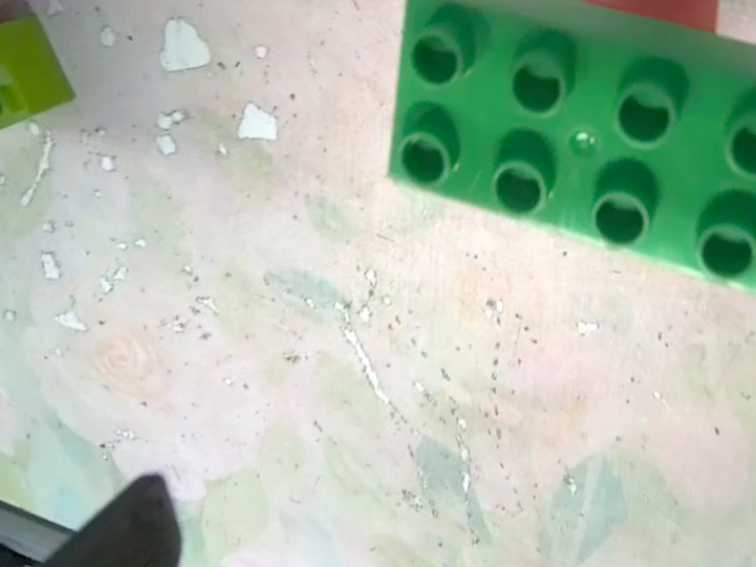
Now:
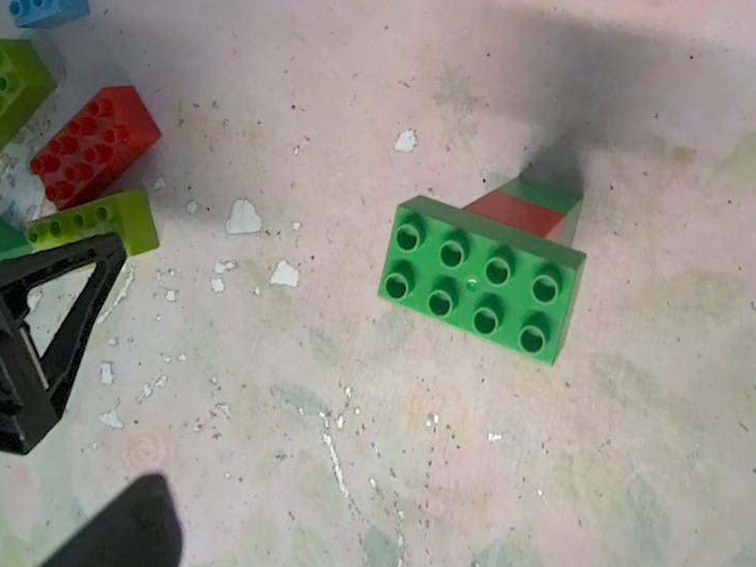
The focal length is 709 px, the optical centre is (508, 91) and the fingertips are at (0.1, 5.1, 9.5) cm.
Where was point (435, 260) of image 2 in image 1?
[502, 100]
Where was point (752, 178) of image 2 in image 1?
out of view
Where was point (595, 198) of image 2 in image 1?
out of view
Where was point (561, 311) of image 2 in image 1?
out of view
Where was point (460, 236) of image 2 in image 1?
[554, 45]
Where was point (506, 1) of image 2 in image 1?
out of view
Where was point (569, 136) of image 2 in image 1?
out of view
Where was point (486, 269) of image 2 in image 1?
[616, 112]
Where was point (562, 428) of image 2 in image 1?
[689, 312]
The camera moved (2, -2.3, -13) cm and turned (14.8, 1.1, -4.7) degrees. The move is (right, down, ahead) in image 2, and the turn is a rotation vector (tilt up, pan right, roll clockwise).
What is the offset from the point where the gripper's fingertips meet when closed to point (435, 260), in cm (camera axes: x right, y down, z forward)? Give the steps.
Same point in image 1: (502, 100)
Lens distortion: small
With the camera's turn undone = (502, 100) rotated by (-14.8, -1.1, 4.7) degrees = (479, 287)
Disparity in x = 479 - 435 = 44 px
Pixels from centre = 479 - 508 = -29 px
Depth = (focal length * move right - pixels from centre * move ahead) / disparity = (709 * 2 - (-29) * (-13)) / 44 = (1418 - 377) / 44 = 1041 / 44 = 23.7 cm
Right of the camera: about -2.4 cm
Down from the camera: about 5.3 cm
Offset = (right, down, depth) - fingertips = (-2.4, 5.3, 23.7) - (0.1, 5.1, 9.5) = (-2.5, 0.2, 14.2) cm
Is that point where the fingertips would close? no
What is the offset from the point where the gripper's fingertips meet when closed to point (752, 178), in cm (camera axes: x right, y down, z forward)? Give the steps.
Same point in image 1: out of view, so can't triangulate
Depth by eye: about 30.1 cm
Right of the camera: about 10.3 cm
Down from the camera: about 3.5 cm
Offset = (right, down, depth) - fingertips = (10.3, 3.5, 30.1) - (0.1, 5.1, 9.5) = (10.2, -1.6, 20.6) cm
Is that point where the fingertips would close? no
